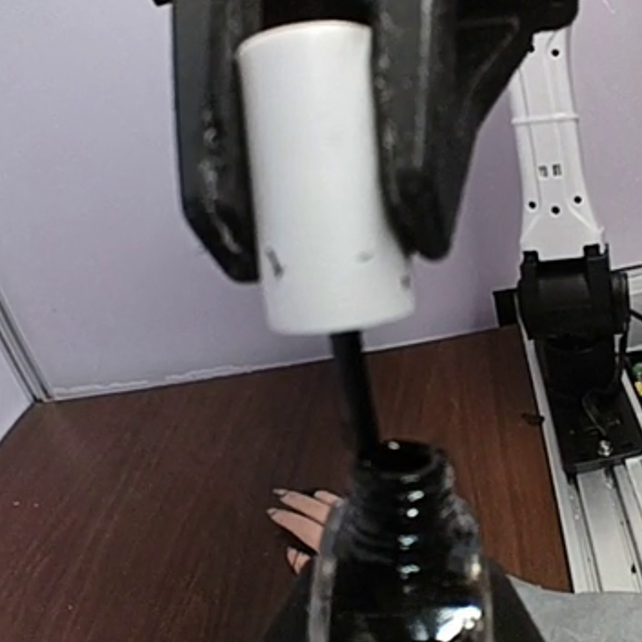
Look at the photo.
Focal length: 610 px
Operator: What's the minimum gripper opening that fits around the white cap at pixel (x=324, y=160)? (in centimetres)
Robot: It's about 1.3 cm across.
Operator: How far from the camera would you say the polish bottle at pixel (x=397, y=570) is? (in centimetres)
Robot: Roughly 6.3 cm from the viewpoint.
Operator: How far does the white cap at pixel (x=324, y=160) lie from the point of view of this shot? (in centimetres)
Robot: Its depth is about 5.7 cm.
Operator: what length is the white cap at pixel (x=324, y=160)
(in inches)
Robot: Around 1.2 in long.
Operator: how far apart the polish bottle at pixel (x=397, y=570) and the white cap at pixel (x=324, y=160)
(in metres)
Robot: That's roughly 0.045 m.
